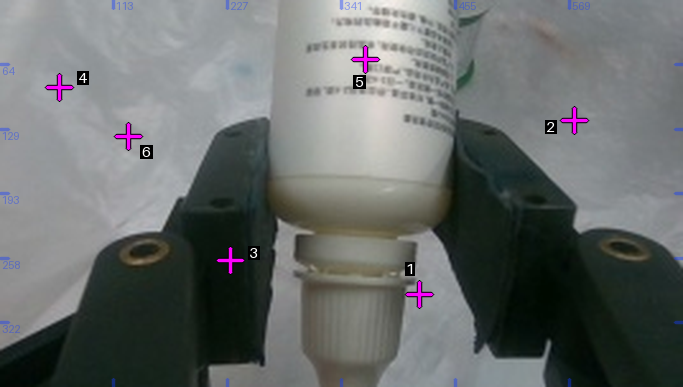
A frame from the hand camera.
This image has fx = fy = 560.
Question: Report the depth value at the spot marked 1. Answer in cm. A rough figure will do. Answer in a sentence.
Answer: The spot marked 1 has a depth from the camera of 20 cm.

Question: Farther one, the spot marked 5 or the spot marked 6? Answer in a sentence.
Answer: As for the spot marked 5 and the spot marked 6, the farther away is the spot marked 6.

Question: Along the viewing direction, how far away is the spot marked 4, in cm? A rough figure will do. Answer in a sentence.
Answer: The image puts the spot marked 4 at a depth of 24 cm.

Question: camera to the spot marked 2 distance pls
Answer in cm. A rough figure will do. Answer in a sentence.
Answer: From where the picture was taken, the spot marked 2 is about 25 cm away.

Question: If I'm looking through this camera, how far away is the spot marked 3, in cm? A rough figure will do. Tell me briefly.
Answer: The spot marked 3 is at a depth of 7 cm.

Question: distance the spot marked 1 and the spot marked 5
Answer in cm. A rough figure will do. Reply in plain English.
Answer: Straight-line distance, the spot marked 1 to the spot marked 5: 13 cm.

